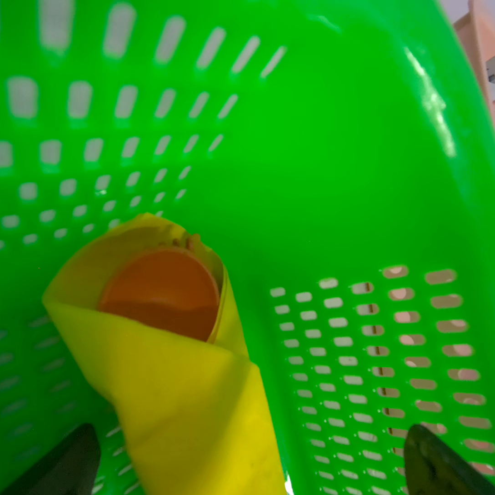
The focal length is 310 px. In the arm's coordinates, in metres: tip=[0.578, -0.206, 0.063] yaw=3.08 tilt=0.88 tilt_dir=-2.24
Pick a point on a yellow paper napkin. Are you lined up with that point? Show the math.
Yellow paper napkin: at (199, 425)
Going straight down, the gripper lands at: (244, 442)
Error right in the picture ≈ -0.016 m
Error up in the picture ≈ 0.007 m
Picture right, in the arm's axes = (cos(yaw), sin(yaw)) = (cos(3.08), sin(3.08)) = (-0.998, 0.062)
Picture up, in the arm's axes = (-sin(yaw), cos(yaw)) = (-0.062, -0.998)
Move = error right × picture right + error up × picture up = -0.016 × (-0.998, 0.062) + 0.007 × (-0.062, -0.998) = (0.016, -0.008) m
Target = tip + move = (0.578, -0.206) + (0.016, -0.008) = (0.594, -0.214) m
Distance to move = √(0.016² + (-0.008)²) = 0.018 m
Lined up (within 0.02 m)? 0.018 < 0.02, so yes
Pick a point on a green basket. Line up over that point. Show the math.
Green basket: at (345, 165)
Going straight down, the gripper lands at: (244, 442)
Error right in the picture ≈ 0.008 m
Error up in the picture ≈ 0.075 m
Picture right, in the arm's axes = (cos(yaw), sin(yaw)) = (cos(3.08), sin(3.08)) = (-0.998, 0.062)
Picture up, in the arm's axes = (-sin(yaw), cos(yaw)) = (-0.062, -0.998)
Move = error right × picture right + error up × picture up = 0.008 × (-0.998, 0.062) + 0.075 × (-0.062, -0.998) = (-0.013, -0.074) m
Target = tip + move = (0.578, -0.206) + (-0.013, -0.074) = (0.565, -0.280) m
Distance to move = √((-0.013)² + (-0.074)²) = 0.075 m
Lined up to begin with (within 0.02 m)? 0.075 ≥ 0.02, so no
